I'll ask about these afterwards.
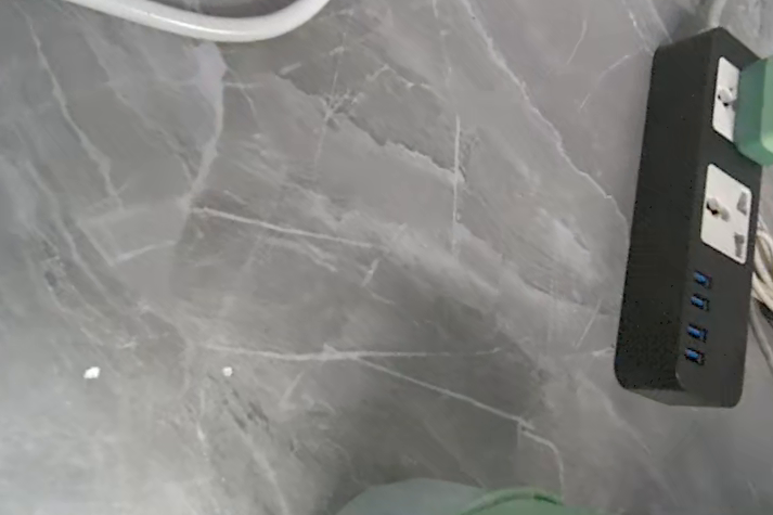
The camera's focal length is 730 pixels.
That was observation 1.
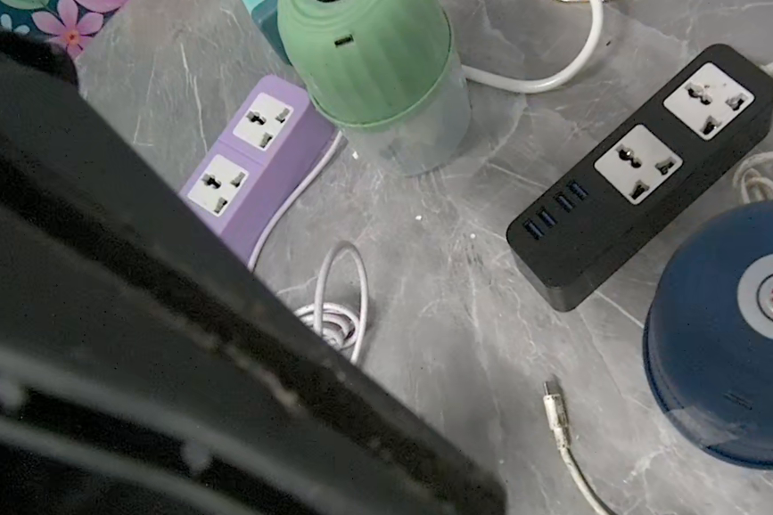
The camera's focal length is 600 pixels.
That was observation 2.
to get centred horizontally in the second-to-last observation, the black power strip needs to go left.
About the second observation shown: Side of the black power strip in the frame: right.
